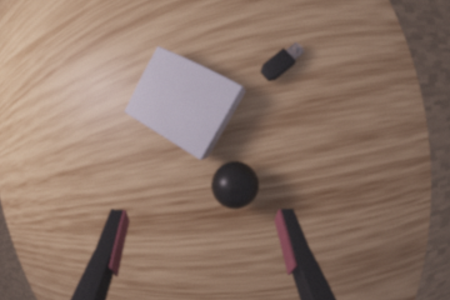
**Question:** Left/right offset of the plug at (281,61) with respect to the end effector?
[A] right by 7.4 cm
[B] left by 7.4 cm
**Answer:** [A] right by 7.4 cm

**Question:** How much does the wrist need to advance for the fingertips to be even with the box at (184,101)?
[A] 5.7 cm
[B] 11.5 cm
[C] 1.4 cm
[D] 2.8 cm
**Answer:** [B] 11.5 cm

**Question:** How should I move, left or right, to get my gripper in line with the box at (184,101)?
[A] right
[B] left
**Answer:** [B] left

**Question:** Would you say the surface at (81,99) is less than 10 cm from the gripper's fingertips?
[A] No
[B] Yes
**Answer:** [A] No

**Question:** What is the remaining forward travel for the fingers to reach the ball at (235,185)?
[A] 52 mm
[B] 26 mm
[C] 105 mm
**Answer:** [A] 52 mm

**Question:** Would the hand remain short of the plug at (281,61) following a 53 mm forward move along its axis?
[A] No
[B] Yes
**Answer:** [B] Yes

